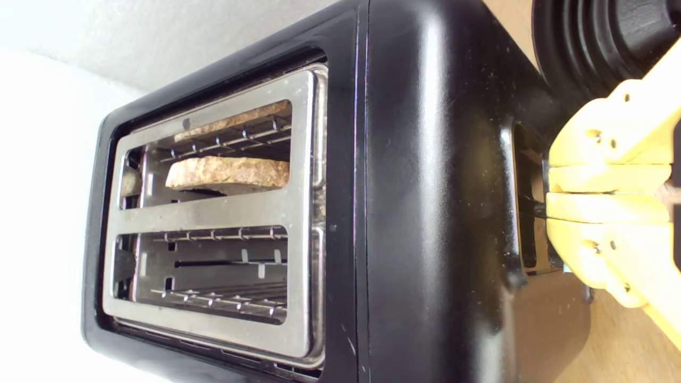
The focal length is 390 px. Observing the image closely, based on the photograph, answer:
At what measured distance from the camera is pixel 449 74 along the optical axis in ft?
0.53
